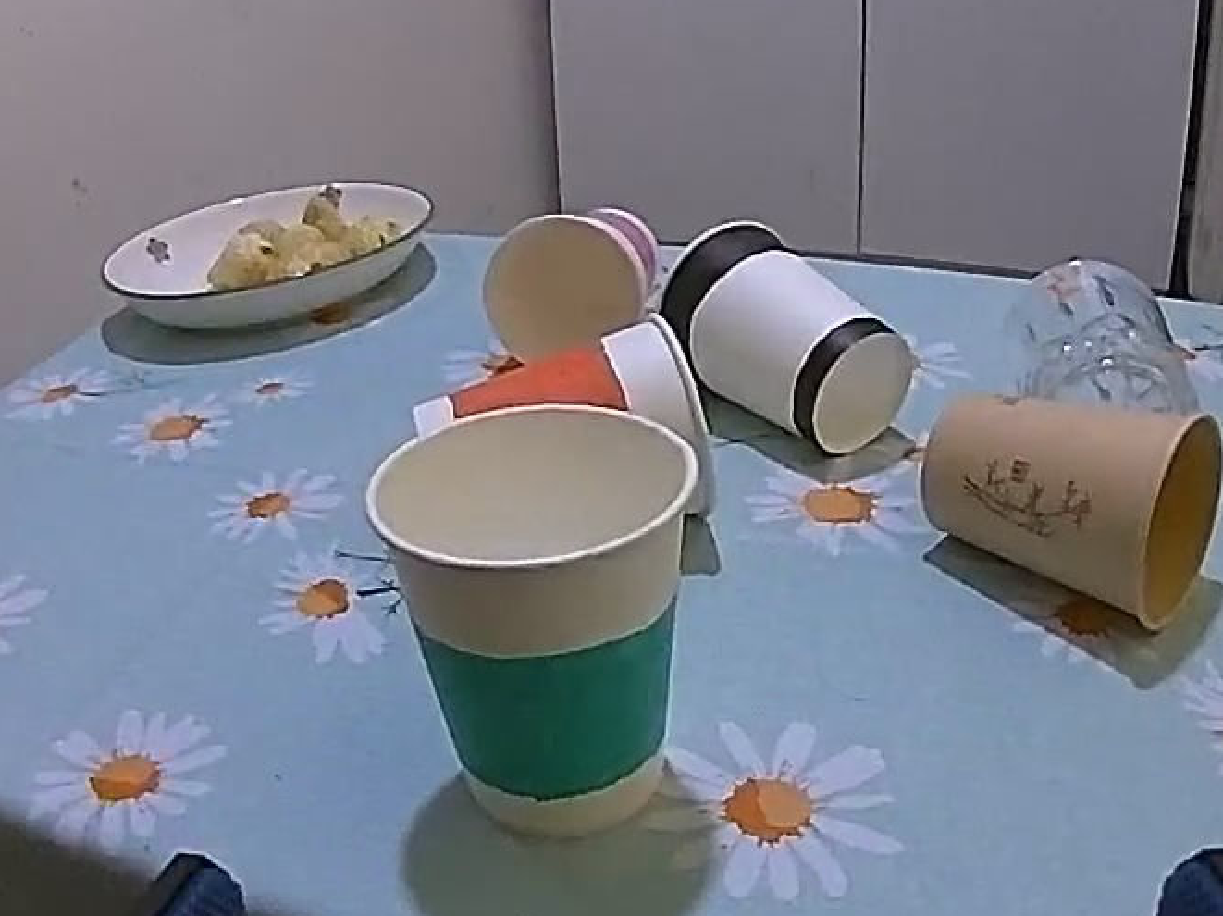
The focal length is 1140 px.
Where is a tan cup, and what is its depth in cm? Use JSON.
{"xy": [1101, 500], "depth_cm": 32.5}
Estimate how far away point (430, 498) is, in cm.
27.4
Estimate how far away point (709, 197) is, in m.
1.778
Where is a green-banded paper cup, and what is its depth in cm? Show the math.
Pixel: (537, 524)
Opposite edges: (493, 814), (540, 406)
Size in the image = √((540 - 493)² + (814 - 406)²) = 411 px
True size ≈ 10.4 cm
Distance from the camera = focal length × true size / size in the image = 1140 × 10.4 / 411 = 28.8 cm
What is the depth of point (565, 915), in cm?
26.3
